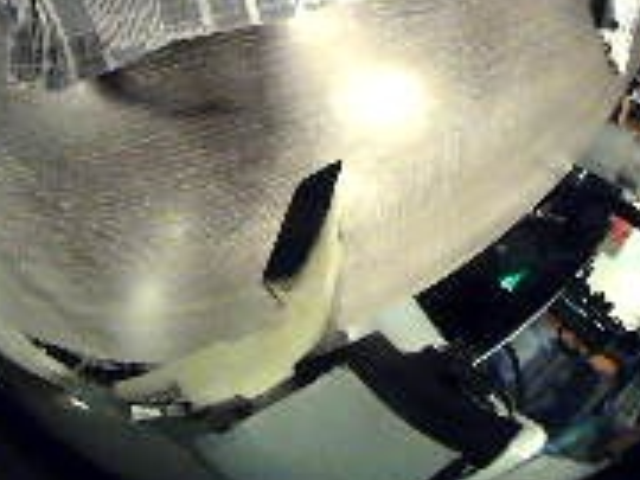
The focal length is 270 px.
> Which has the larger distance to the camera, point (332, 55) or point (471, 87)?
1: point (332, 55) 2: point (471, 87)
2
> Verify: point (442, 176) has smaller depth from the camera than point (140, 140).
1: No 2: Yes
1
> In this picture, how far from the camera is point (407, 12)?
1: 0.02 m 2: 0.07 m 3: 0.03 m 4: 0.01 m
2
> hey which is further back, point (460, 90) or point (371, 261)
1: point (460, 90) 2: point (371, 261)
2
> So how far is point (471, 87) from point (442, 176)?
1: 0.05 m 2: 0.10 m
1
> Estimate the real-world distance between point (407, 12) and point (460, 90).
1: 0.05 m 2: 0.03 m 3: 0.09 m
1
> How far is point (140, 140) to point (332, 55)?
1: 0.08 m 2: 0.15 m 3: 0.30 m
1
